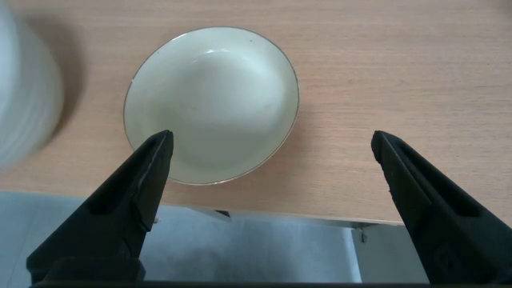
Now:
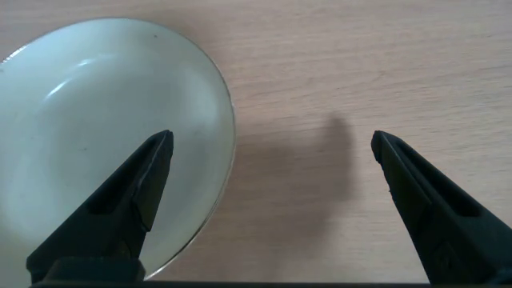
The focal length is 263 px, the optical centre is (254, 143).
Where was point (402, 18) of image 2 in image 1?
[422, 45]
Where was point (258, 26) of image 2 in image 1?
[317, 41]
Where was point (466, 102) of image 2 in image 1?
[462, 107]
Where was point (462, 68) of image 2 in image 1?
[463, 84]
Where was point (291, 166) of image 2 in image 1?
[329, 135]
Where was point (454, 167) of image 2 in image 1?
[445, 149]
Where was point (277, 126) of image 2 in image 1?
[322, 108]
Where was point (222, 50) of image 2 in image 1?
[290, 55]
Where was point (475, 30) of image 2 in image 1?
[477, 59]
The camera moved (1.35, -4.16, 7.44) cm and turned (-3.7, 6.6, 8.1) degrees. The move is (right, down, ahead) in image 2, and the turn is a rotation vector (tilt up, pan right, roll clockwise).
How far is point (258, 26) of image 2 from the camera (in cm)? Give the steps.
Match in image 1: (317, 41)
Lens distortion: small
Without the rotation = (317, 41) rotated by (3.7, -6.6, -8.1) degrees = (271, 17)
Parallax in x = 271 − 258 = 13 px
Pixels from centre = 271 − 254 = 17 px
Depth = (focal length × move right − pixels from centre × move ahead) / parallax = (263 × 1.35 − 17 × 7.44) / 13 = (355.05 − 126.48) / 13 = 228.57 / 13 = 17.6 cm
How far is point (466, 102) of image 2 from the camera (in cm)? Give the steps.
Match in image 1: (462, 107)
Lens distortion: small
Without the rotation = (462, 107) rotated by (3.7, -6.6, -8.1) degrees = (412, 68)
Parallax in x = 412 − 466 = -54 px
Pixels from centre = 412 − 254 = 158 px
Depth = (focal length × move right − pixels from centre × move ahead) / parallax = (263 × 1.35 − 158 × 7.44) / (-54) = (355.05 − 1175.52) / (-54) = -820.47 / (-54) = 15.2 cm
